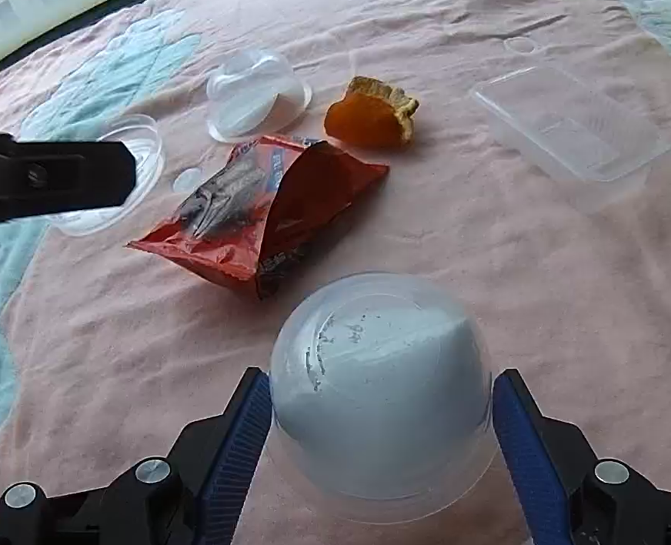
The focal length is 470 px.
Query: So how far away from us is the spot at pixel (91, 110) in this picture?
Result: It's 36.3 centimetres away.
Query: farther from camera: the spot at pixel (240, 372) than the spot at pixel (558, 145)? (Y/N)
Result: N
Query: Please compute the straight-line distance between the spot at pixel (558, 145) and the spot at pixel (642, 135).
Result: Roughly 5.2 centimetres in a straight line.
